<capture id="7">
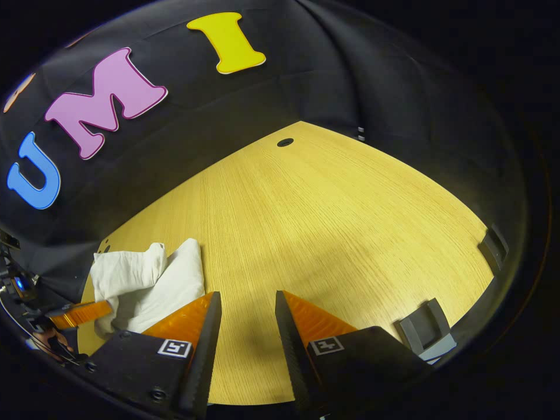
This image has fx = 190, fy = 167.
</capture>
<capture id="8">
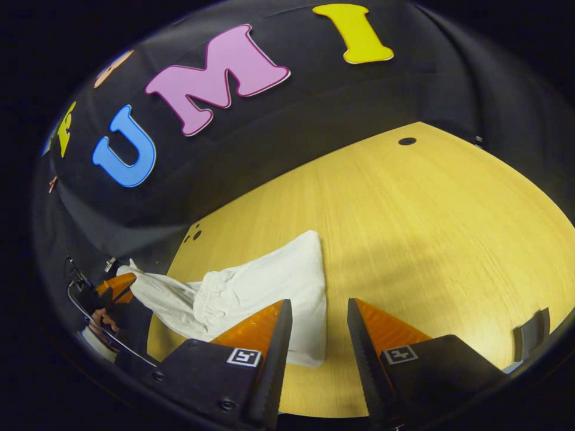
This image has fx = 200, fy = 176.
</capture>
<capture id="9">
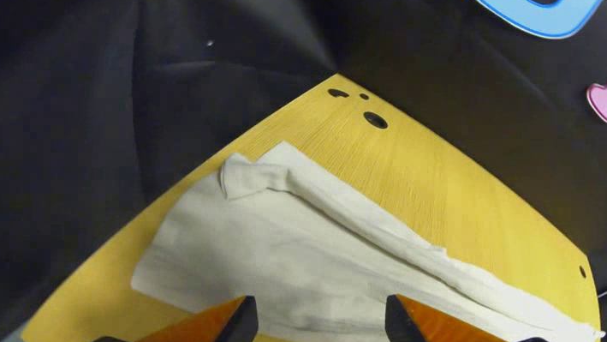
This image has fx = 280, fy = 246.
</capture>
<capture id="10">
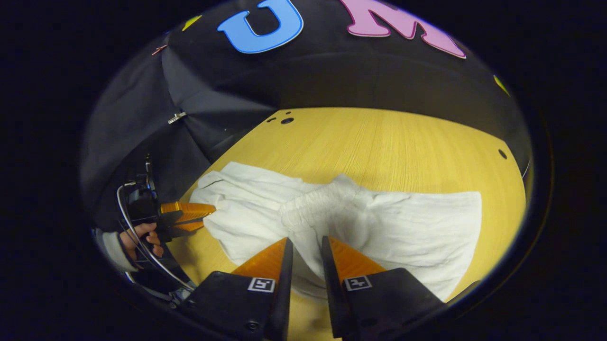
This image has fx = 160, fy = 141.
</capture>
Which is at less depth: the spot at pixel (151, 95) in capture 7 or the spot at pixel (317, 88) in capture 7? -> The spot at pixel (151, 95) in capture 7
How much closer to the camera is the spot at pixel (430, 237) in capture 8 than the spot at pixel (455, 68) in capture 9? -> 9.4 in
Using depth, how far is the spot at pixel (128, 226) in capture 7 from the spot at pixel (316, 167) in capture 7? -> 30.1 in
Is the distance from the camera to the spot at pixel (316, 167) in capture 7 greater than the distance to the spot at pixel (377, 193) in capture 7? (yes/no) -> Yes
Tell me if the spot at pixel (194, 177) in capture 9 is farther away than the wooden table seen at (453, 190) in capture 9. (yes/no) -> No
